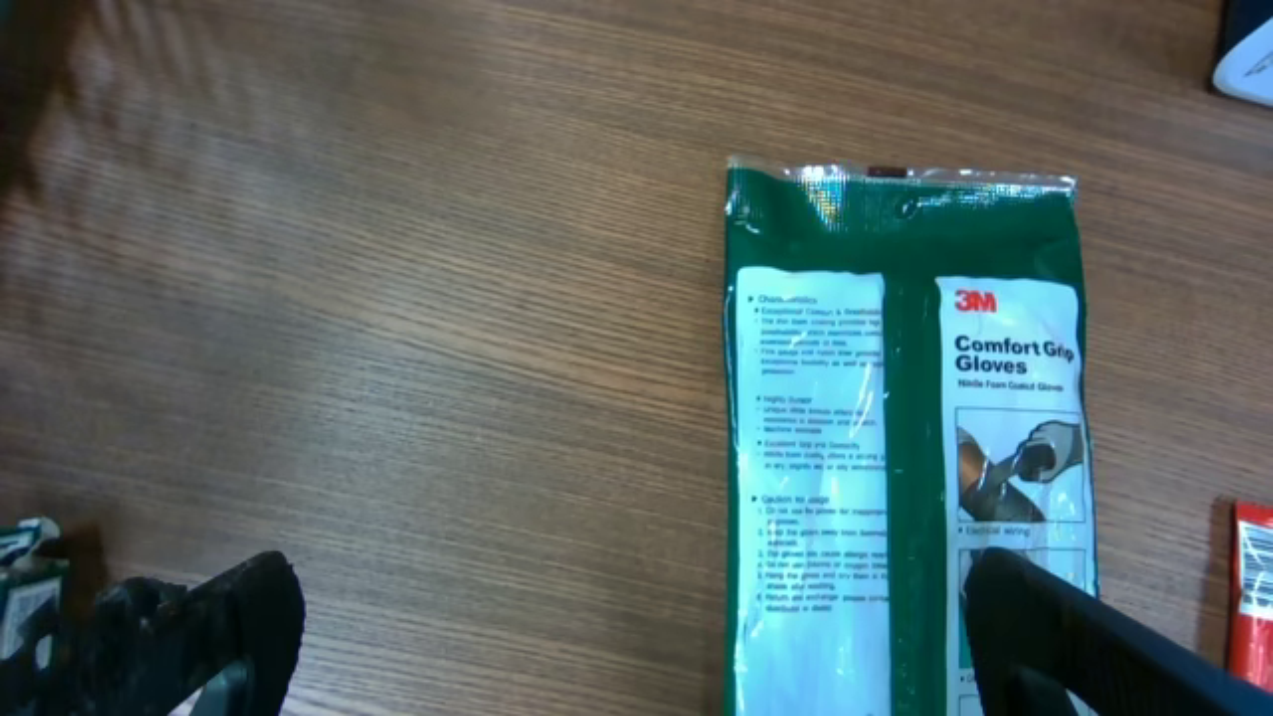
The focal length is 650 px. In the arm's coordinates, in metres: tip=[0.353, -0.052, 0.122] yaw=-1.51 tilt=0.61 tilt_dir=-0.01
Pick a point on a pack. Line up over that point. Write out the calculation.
Pack: at (908, 311)
Going straight down, the gripper lands at: (615, 510)
Gap right in the picture ≈ 0.104 m
Gap up in the picture ≈ 0.072 m
Picture right, in the arm's axes = (cos(yaw), sin(yaw)) = (cos(-1.51), sin(-1.51)) = (0.061, -0.998)
Picture up, in the arm's axes = (-sin(yaw), cos(yaw)) = (0.998, 0.061)
Move = gap right * picture right + gap up * picture up = 0.104 * (0.061, -0.998) + 0.072 * (0.998, 0.061) = (0.078, -0.099) m
Target = tip + move = (0.353, -0.052) + (0.078, -0.099) = (0.431, -0.151) m
Length of the move = sqrt(0.078^2 + (-0.099)^2) = 0.126 m
Lined up before the move (within 0.02 m)? 0.126 >= 0.02, so no
